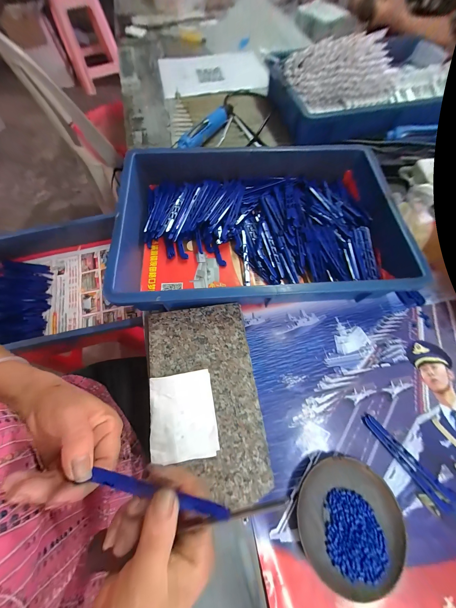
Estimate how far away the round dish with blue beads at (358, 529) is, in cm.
23.8
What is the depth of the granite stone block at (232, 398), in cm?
28.1
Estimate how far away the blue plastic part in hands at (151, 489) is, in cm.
15.9
